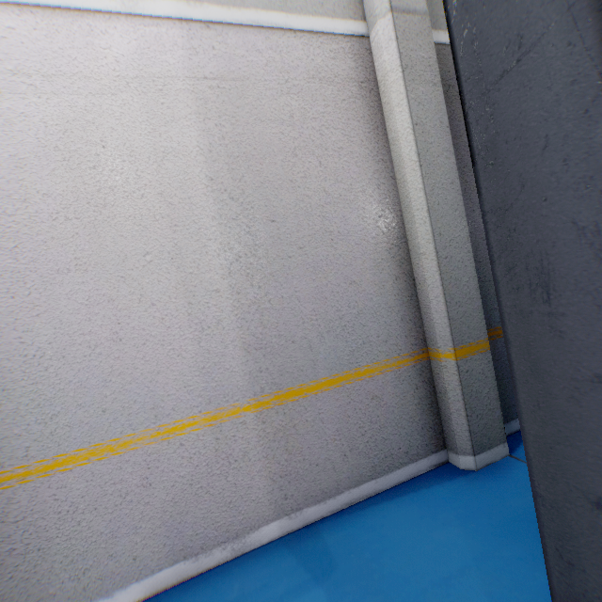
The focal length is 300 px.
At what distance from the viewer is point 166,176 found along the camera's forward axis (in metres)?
2.18

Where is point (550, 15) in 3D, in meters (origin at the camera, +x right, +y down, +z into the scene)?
(0.53, -0.61, 0.64)

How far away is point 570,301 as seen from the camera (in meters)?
0.71

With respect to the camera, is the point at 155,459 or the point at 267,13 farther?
the point at 267,13

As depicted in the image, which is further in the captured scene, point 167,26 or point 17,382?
point 167,26

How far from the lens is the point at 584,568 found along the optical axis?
795 mm

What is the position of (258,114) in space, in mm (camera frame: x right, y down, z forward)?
(-342, -1494, 2408)

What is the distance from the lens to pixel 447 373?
8.72 feet

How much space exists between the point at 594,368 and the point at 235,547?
99.9 inches

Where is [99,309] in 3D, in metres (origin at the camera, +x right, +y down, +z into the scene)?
(-1.35, 0.06, 2.02)

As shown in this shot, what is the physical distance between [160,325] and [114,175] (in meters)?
1.09

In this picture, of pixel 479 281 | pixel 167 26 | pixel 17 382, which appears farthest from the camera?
pixel 479 281

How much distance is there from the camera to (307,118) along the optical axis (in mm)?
2535

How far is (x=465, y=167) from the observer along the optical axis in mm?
3035

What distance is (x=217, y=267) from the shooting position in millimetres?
2264

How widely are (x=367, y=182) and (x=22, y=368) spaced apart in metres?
2.87

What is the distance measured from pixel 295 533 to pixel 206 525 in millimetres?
686

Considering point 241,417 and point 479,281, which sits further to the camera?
point 479,281

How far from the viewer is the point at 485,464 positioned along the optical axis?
2.66 m

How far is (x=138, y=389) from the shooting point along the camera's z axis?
207 cm

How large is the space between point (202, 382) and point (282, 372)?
0.60 metres

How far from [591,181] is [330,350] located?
2026 millimetres

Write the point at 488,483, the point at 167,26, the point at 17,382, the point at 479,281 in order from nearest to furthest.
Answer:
the point at 17,382, the point at 167,26, the point at 488,483, the point at 479,281
